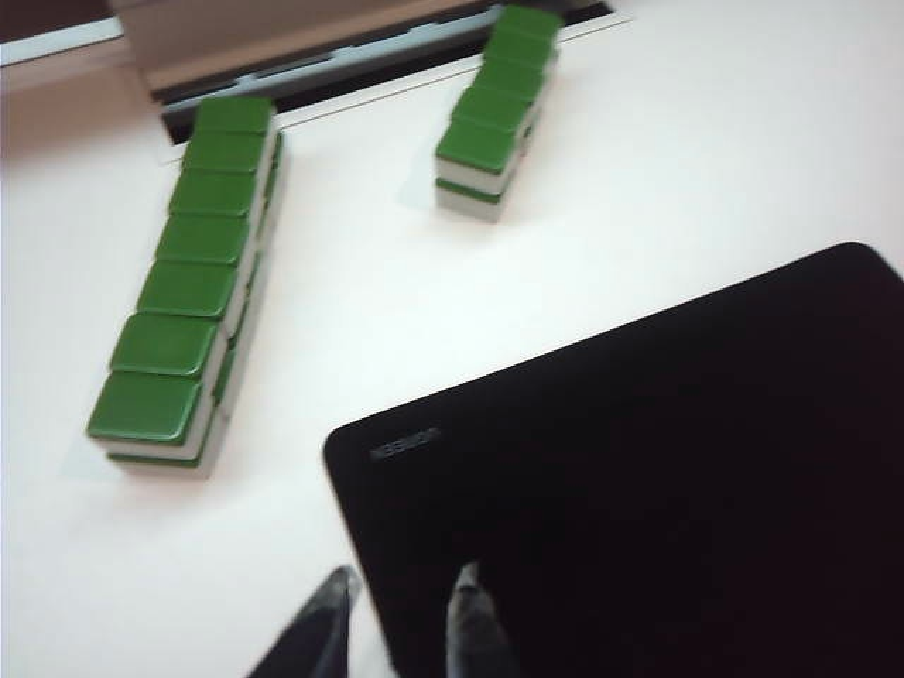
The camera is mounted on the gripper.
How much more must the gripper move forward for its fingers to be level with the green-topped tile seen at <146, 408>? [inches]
Close to 6.7 in.

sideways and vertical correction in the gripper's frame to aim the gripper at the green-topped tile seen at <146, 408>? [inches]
Shift 5.3 in left and 3.4 in down.

